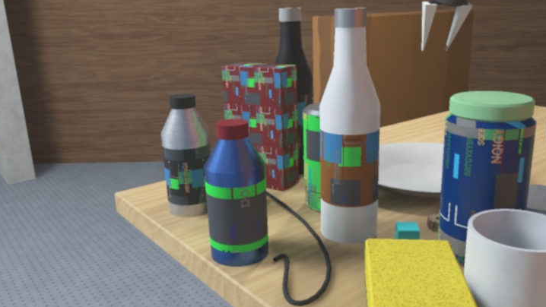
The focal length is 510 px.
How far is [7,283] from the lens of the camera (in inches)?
78.02

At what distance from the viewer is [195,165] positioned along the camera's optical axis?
58.5cm

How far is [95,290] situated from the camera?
1.907 m

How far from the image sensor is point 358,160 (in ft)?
1.620

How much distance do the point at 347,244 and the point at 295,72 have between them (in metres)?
0.244

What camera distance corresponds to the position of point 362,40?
47.9cm

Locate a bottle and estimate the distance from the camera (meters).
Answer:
[350, 137], 0.487 meters

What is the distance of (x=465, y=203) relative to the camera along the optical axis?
44.4 cm

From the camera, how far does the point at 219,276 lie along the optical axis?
47.9cm

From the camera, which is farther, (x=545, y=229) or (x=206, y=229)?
(x=206, y=229)

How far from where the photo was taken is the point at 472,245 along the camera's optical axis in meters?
0.364

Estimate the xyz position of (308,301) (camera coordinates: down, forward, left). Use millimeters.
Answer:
(121, 415, -29)

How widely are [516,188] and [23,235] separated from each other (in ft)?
7.992

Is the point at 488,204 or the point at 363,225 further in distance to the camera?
the point at 363,225

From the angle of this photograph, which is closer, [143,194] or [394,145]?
[143,194]

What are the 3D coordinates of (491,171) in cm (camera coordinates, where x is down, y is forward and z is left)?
(1.5, 42.5, -18.4)

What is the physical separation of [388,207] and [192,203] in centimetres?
23.2

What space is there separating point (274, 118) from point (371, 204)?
191 millimetres
